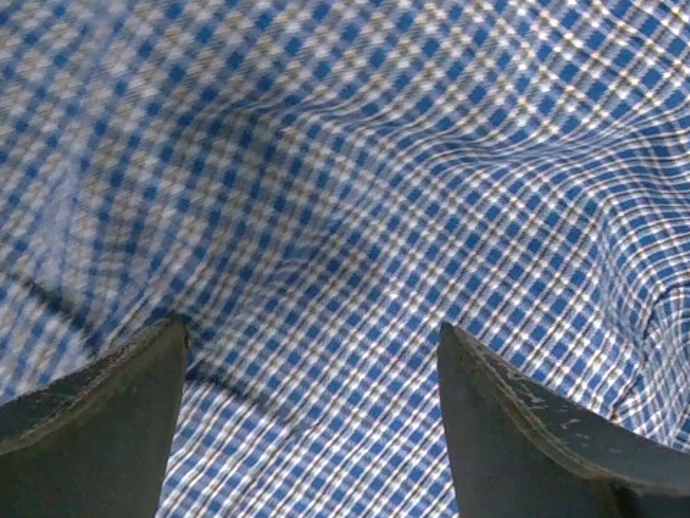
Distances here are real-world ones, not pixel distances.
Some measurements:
the spot at pixel (446, 304) to the spot at pixel (634, 282) straight line - 6 cm
range to the spot at pixel (634, 282) - 18 cm
the spot at pixel (29, 325) vs the spot at pixel (304, 451) farther - the spot at pixel (304, 451)
the spot at pixel (554, 461) camera range - 7 cm
larger camera distance the spot at pixel (40, 94) or the spot at pixel (312, 301) - the spot at pixel (312, 301)
range to the spot at pixel (446, 304) - 17 cm
